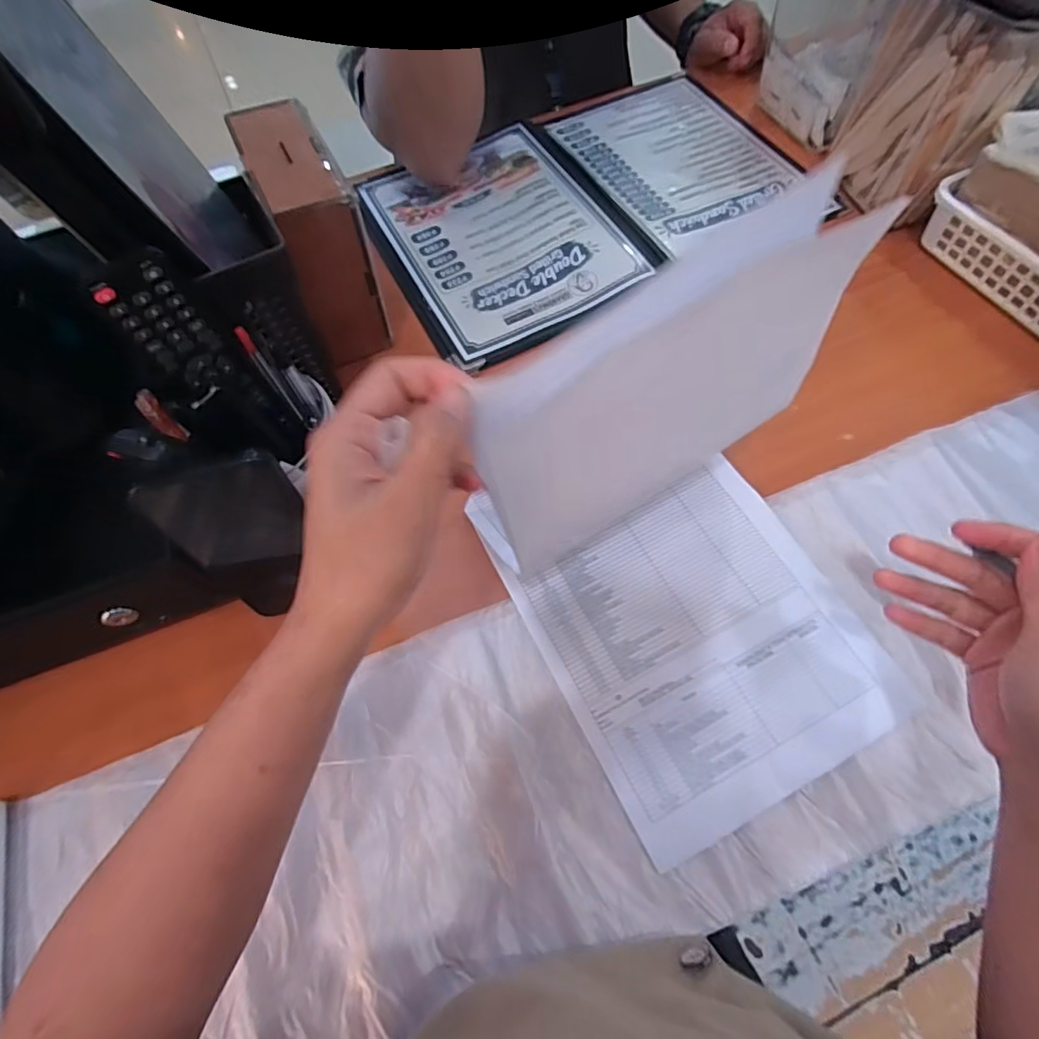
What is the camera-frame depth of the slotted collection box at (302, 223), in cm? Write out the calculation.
Edges: (261, 105), (374, 357)
Real span across the view ≈ 24.5 cm
Apparent span = √((374 - 261)² + (357 - 105)²) = 276 px
Focal length ≈ 550 px
Depth = focal length × real span / apparent span = 550 × 24.5 / 276 = 48.8 cm
